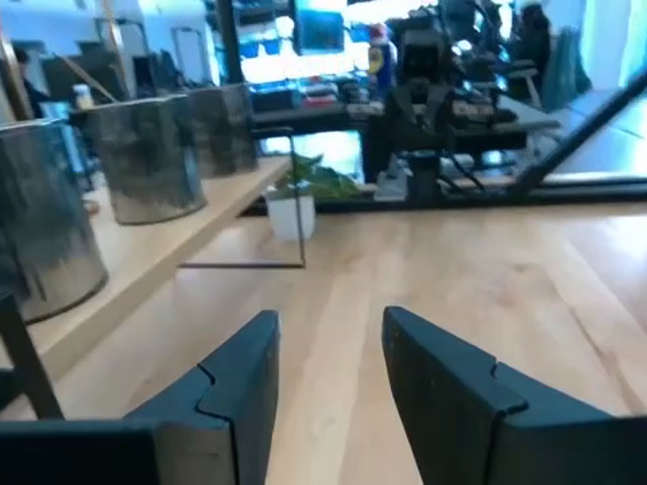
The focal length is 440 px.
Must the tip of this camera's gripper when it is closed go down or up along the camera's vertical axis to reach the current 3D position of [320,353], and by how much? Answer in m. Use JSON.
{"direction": "down", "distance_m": 0.081}

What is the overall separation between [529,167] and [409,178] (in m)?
0.179

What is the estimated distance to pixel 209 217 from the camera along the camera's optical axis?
12.77 inches

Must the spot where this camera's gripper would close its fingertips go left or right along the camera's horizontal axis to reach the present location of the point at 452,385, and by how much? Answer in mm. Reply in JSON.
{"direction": "right", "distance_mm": 20}

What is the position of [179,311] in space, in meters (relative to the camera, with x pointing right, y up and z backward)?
(-0.165, -0.080, -0.489)

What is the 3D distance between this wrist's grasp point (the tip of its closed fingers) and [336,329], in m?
0.327

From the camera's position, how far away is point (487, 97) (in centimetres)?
53.6

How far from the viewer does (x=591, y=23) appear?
3.985 m

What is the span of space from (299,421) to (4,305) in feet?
0.736

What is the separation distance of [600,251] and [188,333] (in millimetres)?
481

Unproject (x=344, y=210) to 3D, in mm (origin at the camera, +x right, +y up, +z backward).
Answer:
(34, 54, -762)

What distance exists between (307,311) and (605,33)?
4.676 metres

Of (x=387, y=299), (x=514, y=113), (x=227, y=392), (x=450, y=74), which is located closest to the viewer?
(x=227, y=392)

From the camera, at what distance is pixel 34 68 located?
372.1cm

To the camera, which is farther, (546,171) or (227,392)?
(546,171)

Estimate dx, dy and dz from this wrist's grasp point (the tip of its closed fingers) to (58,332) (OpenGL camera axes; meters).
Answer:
(-0.120, -0.020, -0.076)

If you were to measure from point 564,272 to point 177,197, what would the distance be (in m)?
0.415

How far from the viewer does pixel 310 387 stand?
0.355 m

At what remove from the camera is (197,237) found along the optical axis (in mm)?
299

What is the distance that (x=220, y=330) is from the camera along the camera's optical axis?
1.459 feet

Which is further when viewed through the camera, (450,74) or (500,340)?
(450,74)

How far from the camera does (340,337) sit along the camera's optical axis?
0.417 meters

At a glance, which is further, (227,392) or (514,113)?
(514,113)

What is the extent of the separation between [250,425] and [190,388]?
11 mm

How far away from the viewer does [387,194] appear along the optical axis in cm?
76.5

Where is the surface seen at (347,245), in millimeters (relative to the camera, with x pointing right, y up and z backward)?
(32, -5, -622)

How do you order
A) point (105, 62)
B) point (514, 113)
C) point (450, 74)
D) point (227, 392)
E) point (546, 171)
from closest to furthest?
point (227, 392)
point (450, 74)
point (546, 171)
point (514, 113)
point (105, 62)
